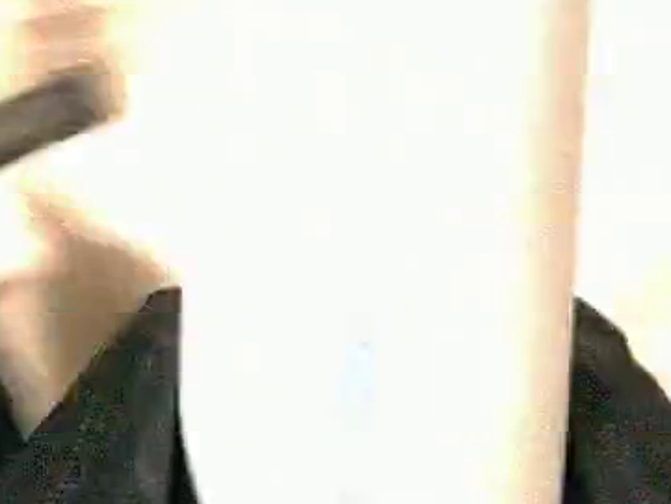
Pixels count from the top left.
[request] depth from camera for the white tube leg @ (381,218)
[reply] 2.6 inches
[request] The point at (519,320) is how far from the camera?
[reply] 2.7 inches
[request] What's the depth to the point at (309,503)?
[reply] 2.6 inches
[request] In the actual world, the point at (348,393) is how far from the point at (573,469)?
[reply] 1.1 inches
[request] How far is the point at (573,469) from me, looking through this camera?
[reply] 3.0 inches
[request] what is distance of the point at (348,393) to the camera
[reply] 2.6 inches
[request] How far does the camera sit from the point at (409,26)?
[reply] 2.5 inches
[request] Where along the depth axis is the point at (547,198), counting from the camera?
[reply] 2.8 inches
